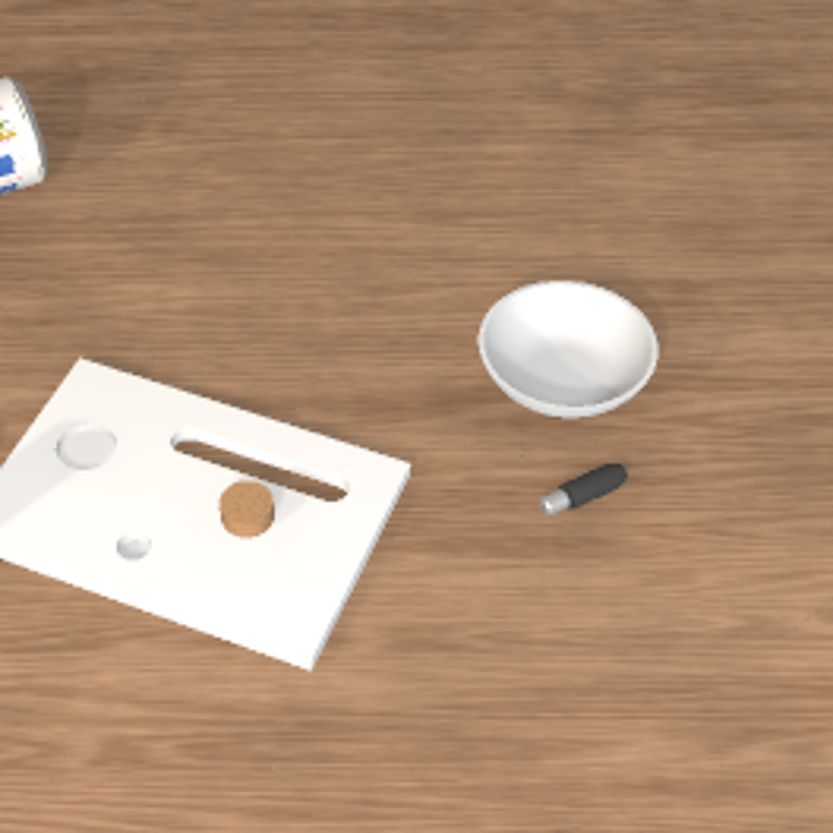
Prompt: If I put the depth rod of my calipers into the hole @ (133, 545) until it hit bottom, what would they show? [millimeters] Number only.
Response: 7

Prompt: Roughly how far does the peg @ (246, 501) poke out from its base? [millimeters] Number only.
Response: 12

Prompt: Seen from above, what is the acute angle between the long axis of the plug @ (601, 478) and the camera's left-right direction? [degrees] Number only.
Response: 30

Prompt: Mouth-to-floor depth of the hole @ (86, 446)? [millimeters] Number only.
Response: 6

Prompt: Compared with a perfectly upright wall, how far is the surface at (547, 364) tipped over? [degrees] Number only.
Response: 90

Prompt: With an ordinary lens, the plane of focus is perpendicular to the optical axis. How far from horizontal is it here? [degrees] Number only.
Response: 41

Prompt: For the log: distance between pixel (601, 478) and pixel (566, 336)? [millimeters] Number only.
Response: 112

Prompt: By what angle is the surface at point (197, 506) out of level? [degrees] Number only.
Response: 0

